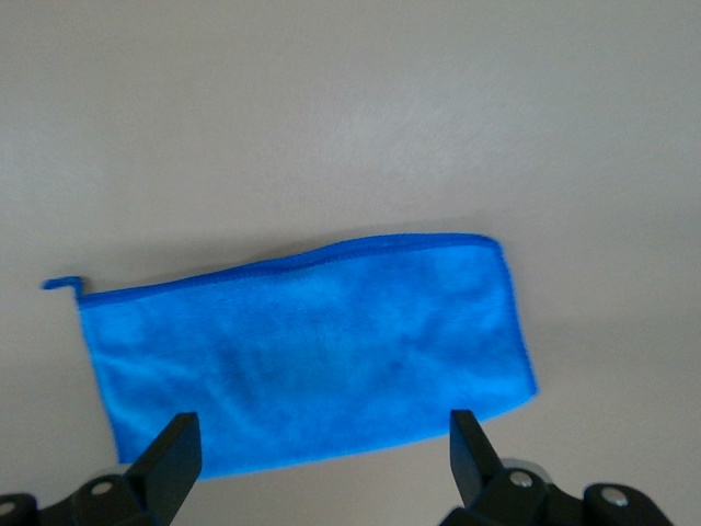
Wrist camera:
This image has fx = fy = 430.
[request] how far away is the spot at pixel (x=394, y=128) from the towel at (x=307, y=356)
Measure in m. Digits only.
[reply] 0.157
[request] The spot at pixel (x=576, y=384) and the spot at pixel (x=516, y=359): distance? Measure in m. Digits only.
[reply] 0.051
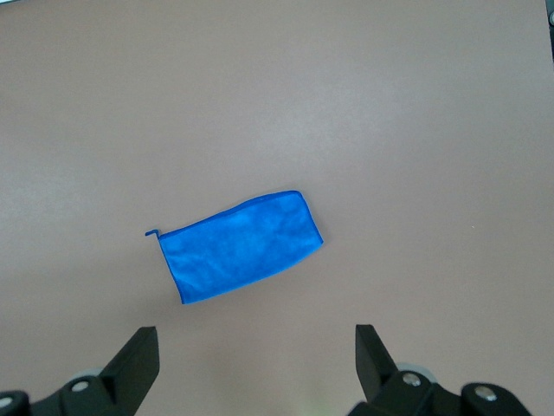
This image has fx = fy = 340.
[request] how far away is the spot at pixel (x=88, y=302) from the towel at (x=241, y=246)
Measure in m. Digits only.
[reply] 0.324
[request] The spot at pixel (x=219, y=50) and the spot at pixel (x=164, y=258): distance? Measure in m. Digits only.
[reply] 0.407
